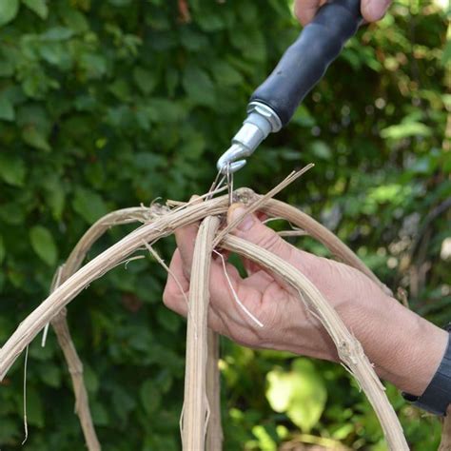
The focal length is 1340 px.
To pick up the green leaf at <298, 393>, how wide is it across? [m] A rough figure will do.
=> Roughly 0.06 m.
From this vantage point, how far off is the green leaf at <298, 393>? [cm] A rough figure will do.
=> Roughly 133 cm.
